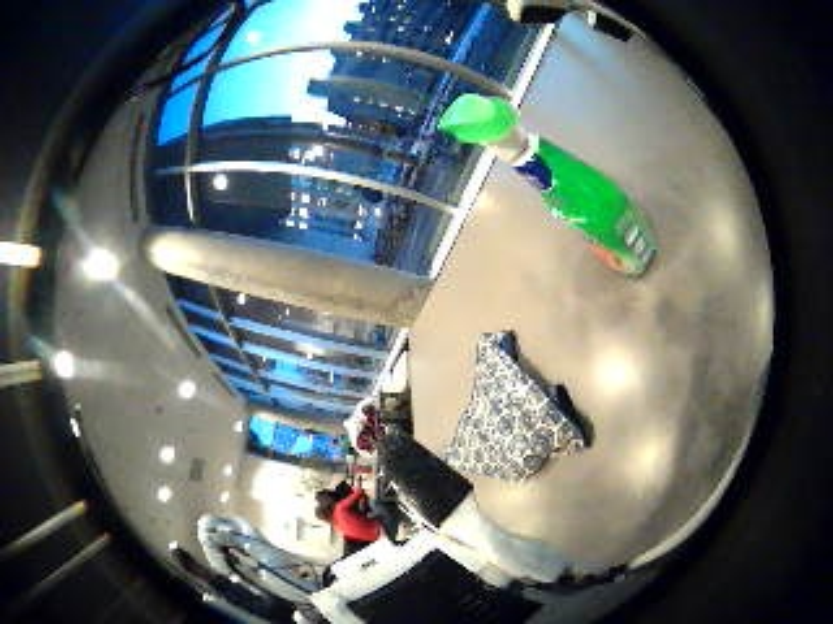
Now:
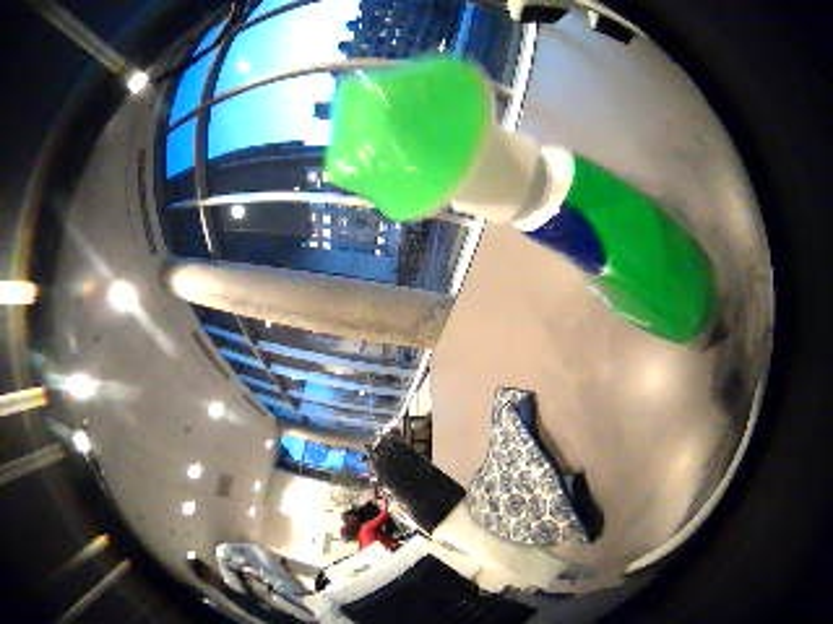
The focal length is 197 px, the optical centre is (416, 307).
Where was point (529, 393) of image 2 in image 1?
[509, 331]
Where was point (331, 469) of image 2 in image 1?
[301, 453]
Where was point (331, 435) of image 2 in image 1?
[301, 417]
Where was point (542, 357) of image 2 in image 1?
[519, 302]
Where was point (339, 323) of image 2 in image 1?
[318, 298]
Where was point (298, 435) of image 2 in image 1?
[267, 417]
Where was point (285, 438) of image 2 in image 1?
[254, 420]
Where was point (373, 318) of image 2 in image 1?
[353, 294]
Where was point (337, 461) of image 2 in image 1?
[306, 445]
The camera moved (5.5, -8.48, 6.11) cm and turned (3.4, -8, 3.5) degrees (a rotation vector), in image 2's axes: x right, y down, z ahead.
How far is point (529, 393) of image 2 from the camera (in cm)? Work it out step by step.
In image 1: (509, 331)
Lens distortion: too large to triangulate
Estimated depth: about 28.2 cm
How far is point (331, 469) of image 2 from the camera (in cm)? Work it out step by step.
In image 1: (301, 453)
Lens distortion: too large to triangulate
Estimated depth: about 481.8 cm
